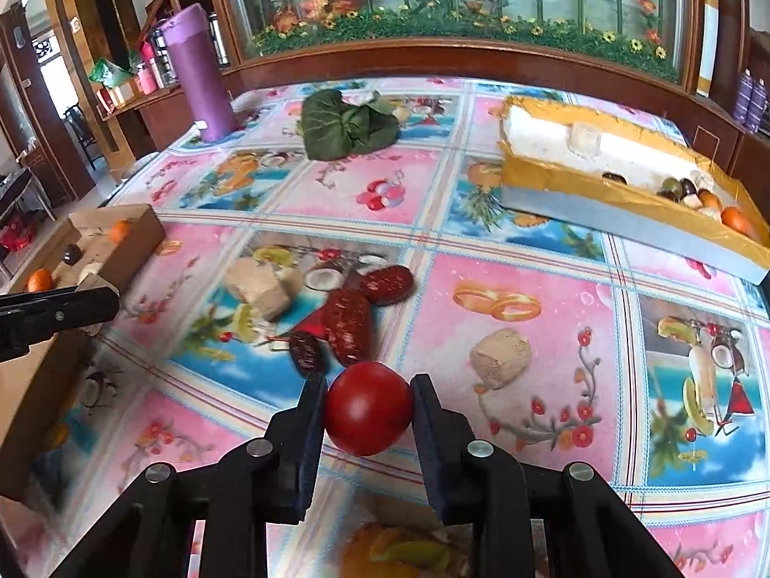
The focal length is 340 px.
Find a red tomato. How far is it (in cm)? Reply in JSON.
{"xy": [368, 407], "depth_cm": 9.9}
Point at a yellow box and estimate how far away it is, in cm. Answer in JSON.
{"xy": [564, 182], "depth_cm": 19.7}
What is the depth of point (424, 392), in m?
0.102
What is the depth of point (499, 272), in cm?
20.4
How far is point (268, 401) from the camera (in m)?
0.171
